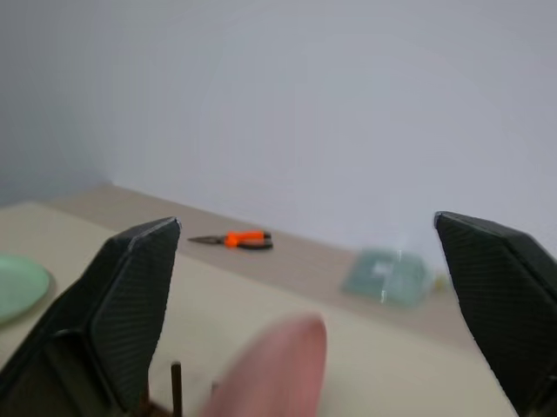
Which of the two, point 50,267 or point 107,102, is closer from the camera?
point 50,267

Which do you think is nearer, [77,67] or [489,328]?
[489,328]

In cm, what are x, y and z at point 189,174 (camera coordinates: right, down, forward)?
(-19.8, -8.0, 79.8)

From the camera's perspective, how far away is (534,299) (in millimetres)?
62

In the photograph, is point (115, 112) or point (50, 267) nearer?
point (50, 267)

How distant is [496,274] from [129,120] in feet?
2.91

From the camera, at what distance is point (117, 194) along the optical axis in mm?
901

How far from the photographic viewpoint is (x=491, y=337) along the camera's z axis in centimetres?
7.5

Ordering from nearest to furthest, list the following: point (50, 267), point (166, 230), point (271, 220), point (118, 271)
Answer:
point (118, 271) → point (166, 230) → point (50, 267) → point (271, 220)

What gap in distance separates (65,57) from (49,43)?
6.4 cm

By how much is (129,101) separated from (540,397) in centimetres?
89.8

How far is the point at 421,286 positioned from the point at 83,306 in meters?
0.56

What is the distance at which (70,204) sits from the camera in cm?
80.5

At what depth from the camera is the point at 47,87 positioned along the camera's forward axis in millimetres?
914

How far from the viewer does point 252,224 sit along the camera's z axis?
0.76 m

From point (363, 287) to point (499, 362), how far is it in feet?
1.60

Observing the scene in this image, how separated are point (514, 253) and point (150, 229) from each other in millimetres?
78

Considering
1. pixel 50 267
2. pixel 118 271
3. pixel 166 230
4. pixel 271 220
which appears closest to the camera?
pixel 118 271

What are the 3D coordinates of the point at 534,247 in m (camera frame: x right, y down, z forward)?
(0.052, 0.008, 0.068)

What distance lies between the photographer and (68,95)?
0.89m

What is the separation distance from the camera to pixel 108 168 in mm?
905

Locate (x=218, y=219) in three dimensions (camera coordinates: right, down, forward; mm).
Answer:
(-129, 25, 788)

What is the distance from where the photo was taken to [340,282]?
56.8 centimetres
